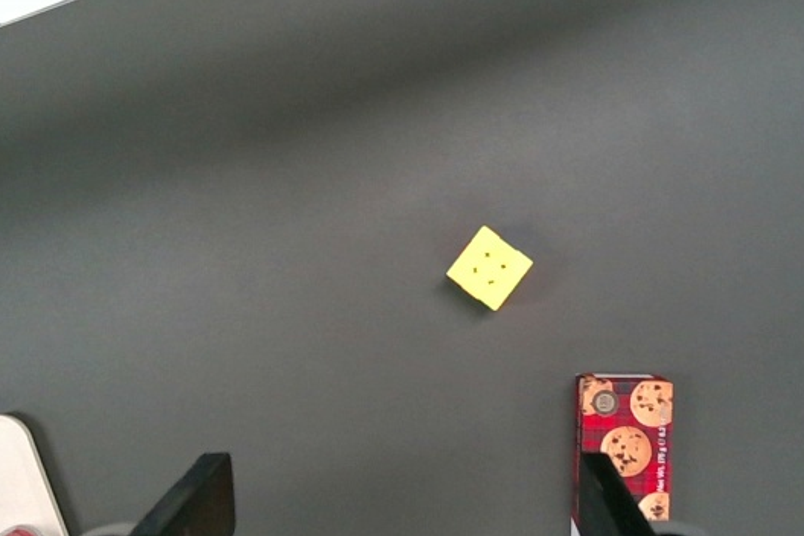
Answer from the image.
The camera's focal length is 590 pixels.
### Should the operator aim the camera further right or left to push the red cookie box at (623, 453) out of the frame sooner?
left

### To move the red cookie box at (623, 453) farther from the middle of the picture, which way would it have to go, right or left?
right

